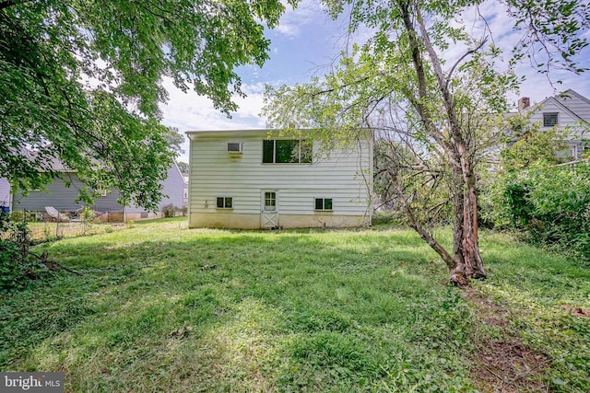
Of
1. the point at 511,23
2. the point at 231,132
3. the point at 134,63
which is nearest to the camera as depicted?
the point at 511,23

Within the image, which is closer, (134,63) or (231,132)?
(134,63)

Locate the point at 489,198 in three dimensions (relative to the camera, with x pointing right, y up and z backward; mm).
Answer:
(5019, -48, -6012)

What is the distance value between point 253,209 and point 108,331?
848 centimetres

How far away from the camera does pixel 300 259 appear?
5.28m

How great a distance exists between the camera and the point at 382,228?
9742 millimetres

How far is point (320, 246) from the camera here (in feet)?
21.7

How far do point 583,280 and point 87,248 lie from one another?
10643 mm

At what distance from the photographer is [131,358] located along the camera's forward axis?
204cm

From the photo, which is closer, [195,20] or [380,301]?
[380,301]

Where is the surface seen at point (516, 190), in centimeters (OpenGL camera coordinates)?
(517, 13, -543)

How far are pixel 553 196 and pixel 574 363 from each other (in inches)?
112

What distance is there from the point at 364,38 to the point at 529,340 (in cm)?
531

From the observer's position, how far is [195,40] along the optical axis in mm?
4379

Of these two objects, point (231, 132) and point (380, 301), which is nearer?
point (380, 301)

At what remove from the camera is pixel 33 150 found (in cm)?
492

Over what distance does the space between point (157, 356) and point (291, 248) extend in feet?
14.8

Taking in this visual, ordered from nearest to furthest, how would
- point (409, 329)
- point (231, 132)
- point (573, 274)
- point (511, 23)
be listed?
point (409, 329) < point (511, 23) < point (573, 274) < point (231, 132)

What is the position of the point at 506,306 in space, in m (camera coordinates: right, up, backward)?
(2.62, -1.37, -2.88)

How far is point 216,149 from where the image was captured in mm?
11047

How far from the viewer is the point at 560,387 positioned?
5.54ft

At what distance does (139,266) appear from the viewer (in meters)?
4.87

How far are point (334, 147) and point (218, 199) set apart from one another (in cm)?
701
